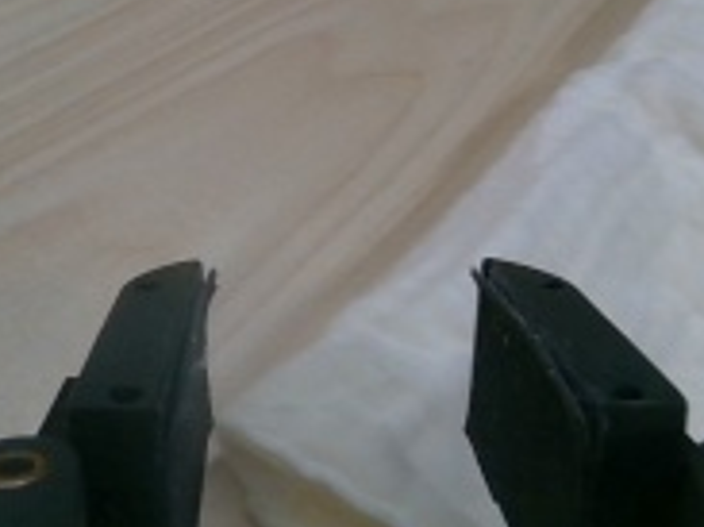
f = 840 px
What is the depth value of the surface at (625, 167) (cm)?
18.3 cm

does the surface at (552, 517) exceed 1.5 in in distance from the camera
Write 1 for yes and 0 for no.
1

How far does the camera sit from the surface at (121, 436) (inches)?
2.8 in

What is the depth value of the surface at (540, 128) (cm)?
18.6 cm

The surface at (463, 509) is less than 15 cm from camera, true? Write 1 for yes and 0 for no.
1

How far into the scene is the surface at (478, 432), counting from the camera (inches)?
4.0 in

